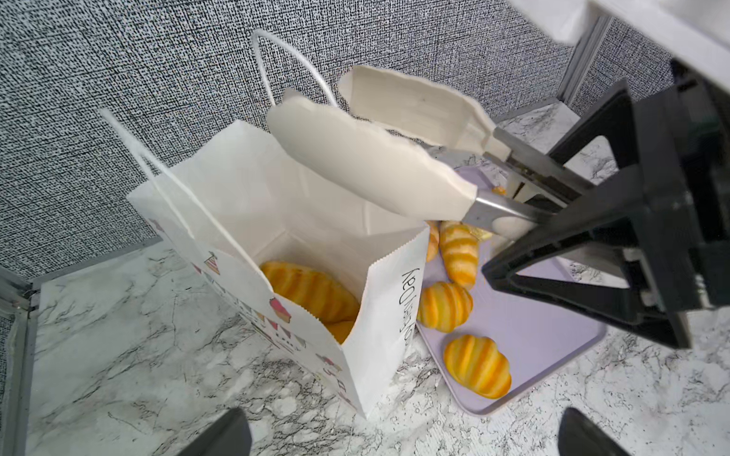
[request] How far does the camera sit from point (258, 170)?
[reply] 0.352 m
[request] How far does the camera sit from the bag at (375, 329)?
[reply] 0.261 m
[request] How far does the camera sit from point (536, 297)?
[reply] 0.146 m
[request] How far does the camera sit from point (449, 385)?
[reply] 0.405 m
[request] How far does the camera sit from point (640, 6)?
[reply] 0.085 m
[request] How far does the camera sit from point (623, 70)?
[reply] 0.670 m
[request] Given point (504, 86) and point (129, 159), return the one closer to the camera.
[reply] Point (129, 159)
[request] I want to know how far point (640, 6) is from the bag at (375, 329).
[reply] 0.235 m
